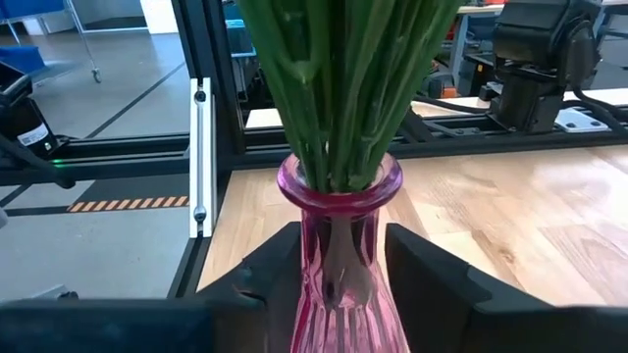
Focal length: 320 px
### How far above or below the gripper's pointing line does the pink vase sit in the in-hand camera?
down 0.9 inches

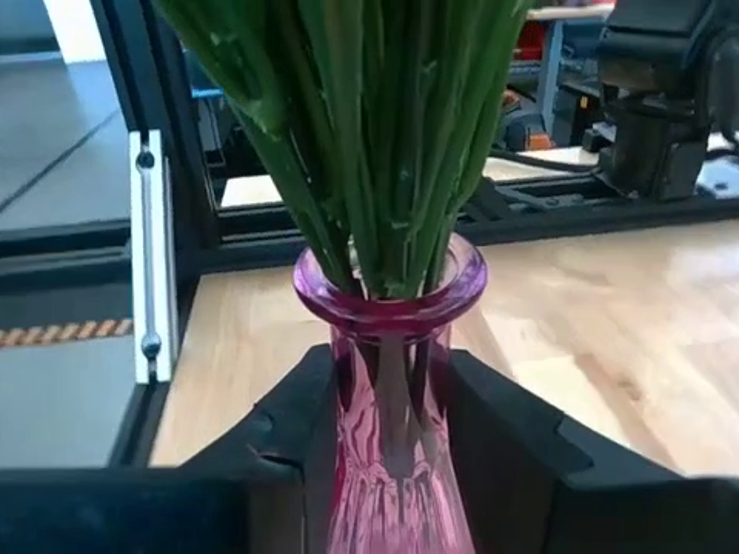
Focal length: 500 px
### How far above or below the gripper's pointing line does the pink vase sit in the in-hand camera?
down 1.1 inches

